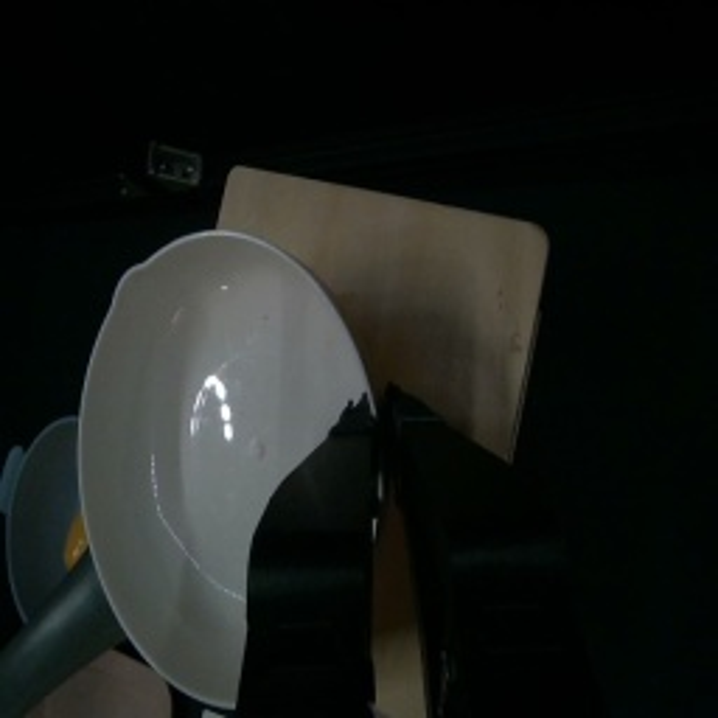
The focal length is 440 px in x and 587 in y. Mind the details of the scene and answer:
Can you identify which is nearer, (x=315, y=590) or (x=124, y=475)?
(x=315, y=590)

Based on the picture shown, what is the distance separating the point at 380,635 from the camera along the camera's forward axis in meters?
0.171

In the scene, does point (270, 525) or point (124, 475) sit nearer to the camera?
point (270, 525)

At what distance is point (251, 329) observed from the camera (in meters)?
0.160

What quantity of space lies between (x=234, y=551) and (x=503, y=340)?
0.378 ft

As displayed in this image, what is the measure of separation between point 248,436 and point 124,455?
0.047 m

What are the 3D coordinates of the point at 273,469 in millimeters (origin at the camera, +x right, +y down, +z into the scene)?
(-32, 31, 160)

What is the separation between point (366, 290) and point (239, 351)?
55 millimetres

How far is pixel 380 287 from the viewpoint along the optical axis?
0.593ft

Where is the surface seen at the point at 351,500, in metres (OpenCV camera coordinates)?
(-0.002, 0.021, 0.085)

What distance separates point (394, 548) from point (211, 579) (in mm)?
70

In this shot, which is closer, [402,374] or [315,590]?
[315,590]

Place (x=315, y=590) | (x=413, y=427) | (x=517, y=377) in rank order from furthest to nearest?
(x=517, y=377), (x=413, y=427), (x=315, y=590)

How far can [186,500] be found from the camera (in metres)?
0.170

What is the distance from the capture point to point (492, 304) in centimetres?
16.3

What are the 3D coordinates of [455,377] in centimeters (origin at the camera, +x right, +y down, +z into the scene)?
(3.5, 0.6, 16.6)

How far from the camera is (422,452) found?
100mm

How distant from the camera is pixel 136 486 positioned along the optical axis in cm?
16.6

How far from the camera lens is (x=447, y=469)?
0.303ft

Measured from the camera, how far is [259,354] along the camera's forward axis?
0.161 m

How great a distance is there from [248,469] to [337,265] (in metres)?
0.073

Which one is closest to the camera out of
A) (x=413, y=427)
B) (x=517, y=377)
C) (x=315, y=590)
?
(x=315, y=590)

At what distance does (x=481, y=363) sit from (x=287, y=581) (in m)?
0.110
